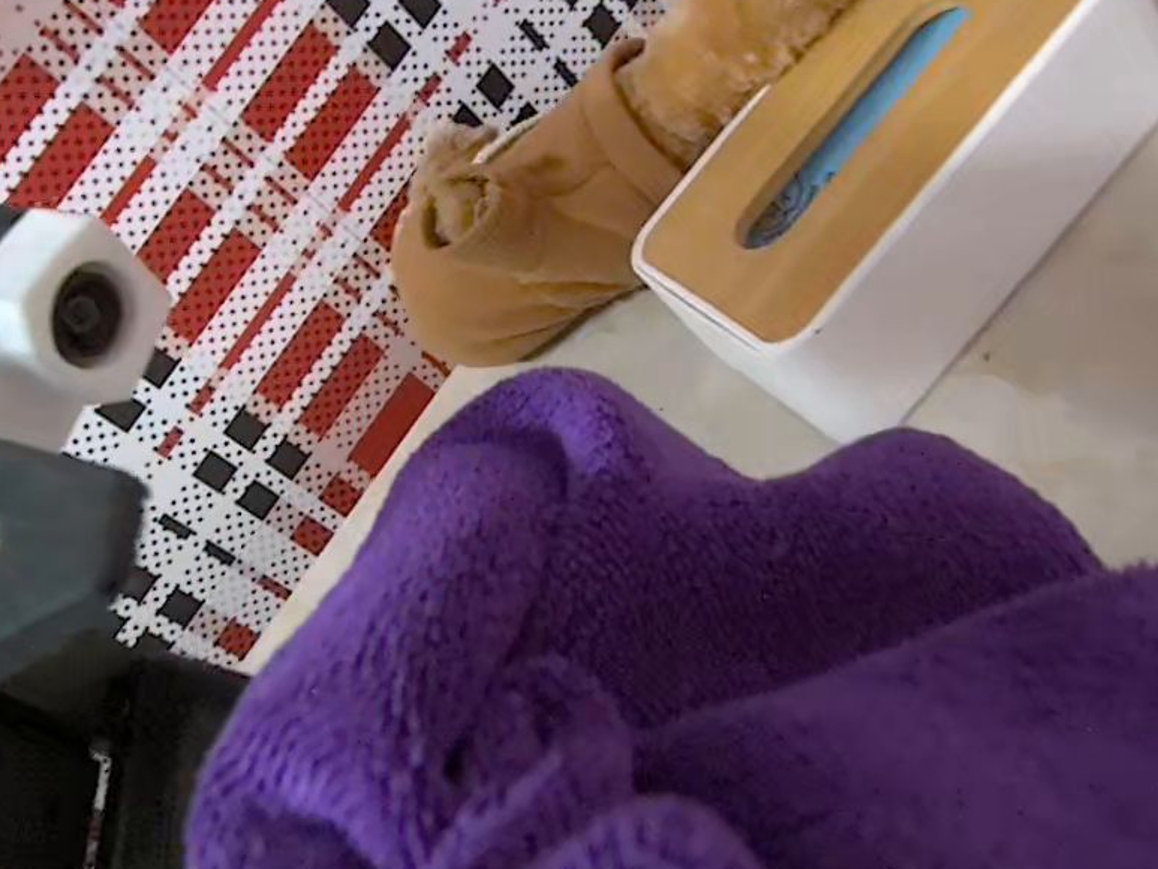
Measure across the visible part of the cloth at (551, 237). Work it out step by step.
True size ≈ 8.9 cm
Opposite edges: (502, 145), (590, 309)
Apparent size = √((590 - 502)² + (309 - 145)²) = 186 px
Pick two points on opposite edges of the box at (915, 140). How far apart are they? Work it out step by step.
True size ≈ 12.5 cm
Opposite edges: (809, 49), (1045, 252)
Apparent size = √((1045 - 809)² + (252 - 49)²) = 311 px
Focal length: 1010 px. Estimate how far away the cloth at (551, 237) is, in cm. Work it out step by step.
Depth = focal length × true size / apparent size = 1010 × 8.9 / 186 = 48.3 cm
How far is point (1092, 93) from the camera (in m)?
0.351
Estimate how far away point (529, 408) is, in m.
0.109
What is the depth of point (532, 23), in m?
0.665
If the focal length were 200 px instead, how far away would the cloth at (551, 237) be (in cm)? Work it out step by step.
Depth = focal length × true size / apparent size = 200 × 8.9 / 186 = 9.6 cm
